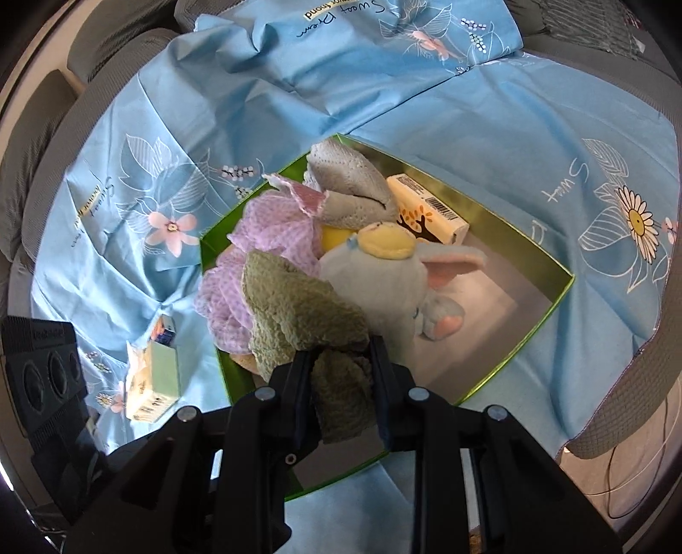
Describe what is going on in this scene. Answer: A black gripper is holding a piece of soft cloth over an open box that contains a plush toy, a mesh bath puff, more cloth and a small carton. The box sits on a flower-printed sheet spread over what looks like a sofa. A couple of other small boxes lie on the sheet outside it.
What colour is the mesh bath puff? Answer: The mesh bath puff is light purple.
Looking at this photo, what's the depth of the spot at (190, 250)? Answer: ~37.3 centimeters
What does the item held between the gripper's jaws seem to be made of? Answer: Soft, fluffy fabric
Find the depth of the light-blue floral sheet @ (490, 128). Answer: ~24.1 centimeters
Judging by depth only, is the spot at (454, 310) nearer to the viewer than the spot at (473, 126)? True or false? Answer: true
